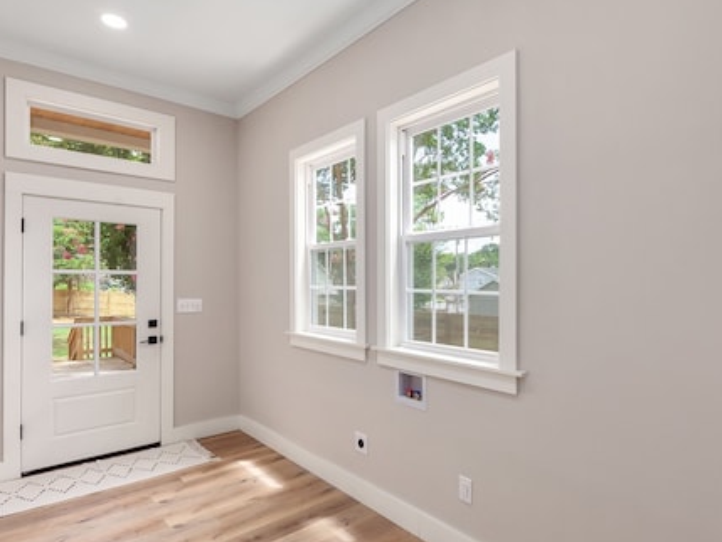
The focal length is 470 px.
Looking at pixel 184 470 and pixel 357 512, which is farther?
pixel 184 470

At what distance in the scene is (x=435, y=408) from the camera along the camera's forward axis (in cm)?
232

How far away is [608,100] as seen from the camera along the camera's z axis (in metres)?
1.67

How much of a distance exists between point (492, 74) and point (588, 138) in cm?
56

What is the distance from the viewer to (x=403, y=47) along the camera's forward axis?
2.54 m

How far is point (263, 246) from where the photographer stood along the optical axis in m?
3.91

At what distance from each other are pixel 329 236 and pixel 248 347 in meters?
1.43

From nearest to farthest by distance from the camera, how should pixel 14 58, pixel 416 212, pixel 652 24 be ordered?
pixel 652 24, pixel 416 212, pixel 14 58

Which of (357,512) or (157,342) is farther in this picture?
(157,342)

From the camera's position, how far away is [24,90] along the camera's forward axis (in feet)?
11.0

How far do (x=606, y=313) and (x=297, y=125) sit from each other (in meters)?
2.56

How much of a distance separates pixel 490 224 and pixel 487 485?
47.0 inches

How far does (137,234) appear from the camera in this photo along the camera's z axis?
377cm

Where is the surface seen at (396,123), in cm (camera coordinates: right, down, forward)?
(20, -81, 259)

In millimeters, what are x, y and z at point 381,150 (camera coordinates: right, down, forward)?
(122, -672, 2641)

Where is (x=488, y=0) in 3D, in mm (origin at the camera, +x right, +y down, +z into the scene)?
(577, -1203, 2087)

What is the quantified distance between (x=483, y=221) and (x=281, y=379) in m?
2.15

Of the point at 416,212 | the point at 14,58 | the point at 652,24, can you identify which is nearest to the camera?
the point at 652,24

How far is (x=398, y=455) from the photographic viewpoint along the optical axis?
2.54m

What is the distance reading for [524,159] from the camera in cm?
193

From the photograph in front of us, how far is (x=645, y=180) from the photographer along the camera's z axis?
156cm

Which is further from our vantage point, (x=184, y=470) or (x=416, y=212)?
(x=184, y=470)

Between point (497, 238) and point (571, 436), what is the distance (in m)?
0.91
